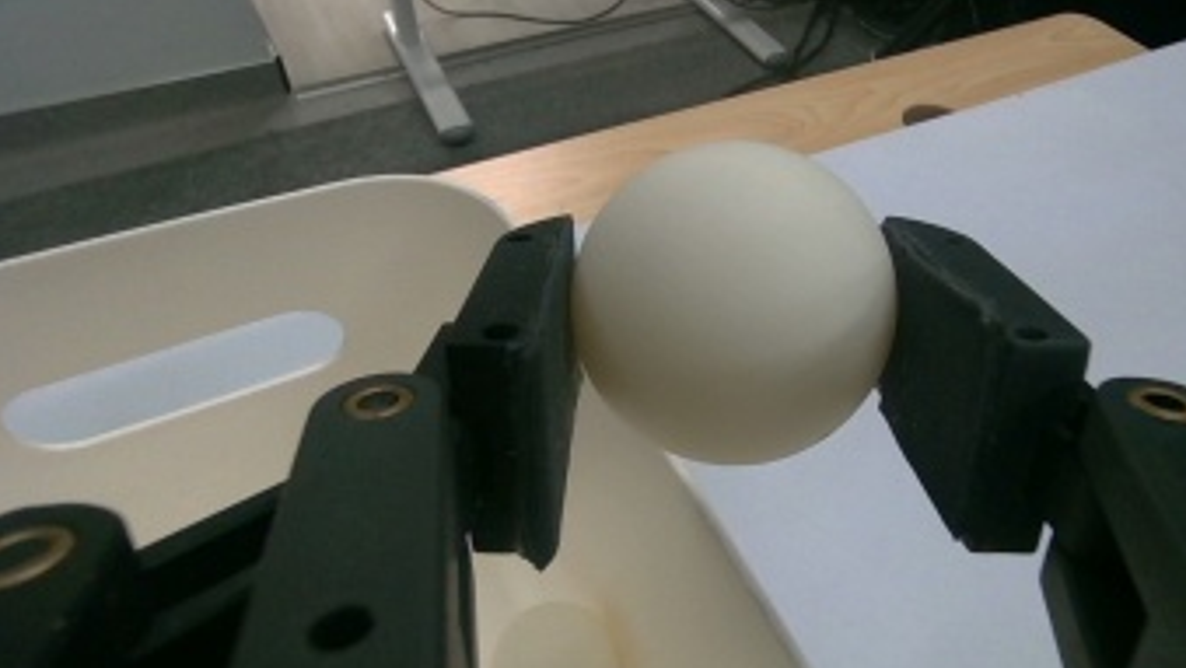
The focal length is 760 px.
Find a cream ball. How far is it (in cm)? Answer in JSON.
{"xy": [732, 299], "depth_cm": 9.8}
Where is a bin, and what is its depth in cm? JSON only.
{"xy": [162, 278], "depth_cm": 18.3}
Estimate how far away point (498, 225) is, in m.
0.188
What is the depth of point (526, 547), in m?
0.089
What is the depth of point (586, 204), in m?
0.454
